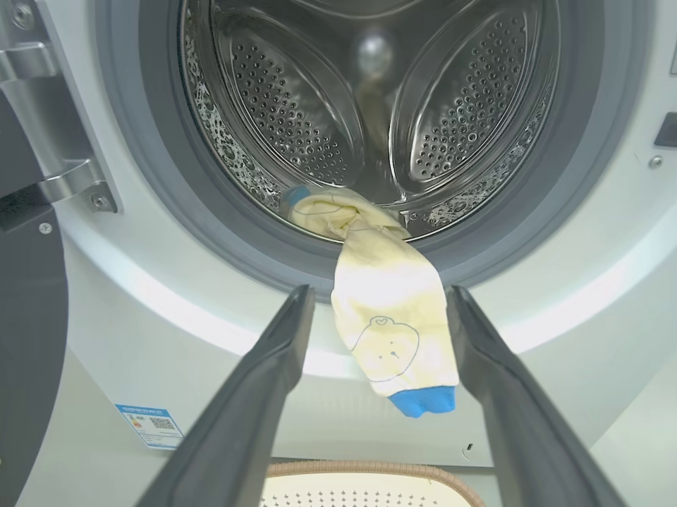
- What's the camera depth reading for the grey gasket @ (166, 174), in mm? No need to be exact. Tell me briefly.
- Roughly 249 mm from the viewpoint.
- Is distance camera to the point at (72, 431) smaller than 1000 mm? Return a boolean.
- True
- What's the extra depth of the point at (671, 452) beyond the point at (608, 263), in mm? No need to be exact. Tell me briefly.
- Looks like 206 mm.
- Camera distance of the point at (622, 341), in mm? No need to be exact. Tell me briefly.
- Somewhere near 272 mm.
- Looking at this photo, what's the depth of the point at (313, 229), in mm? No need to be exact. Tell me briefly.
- Maybe 384 mm.
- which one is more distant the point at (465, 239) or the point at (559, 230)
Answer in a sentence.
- The point at (465, 239) lies farther out.
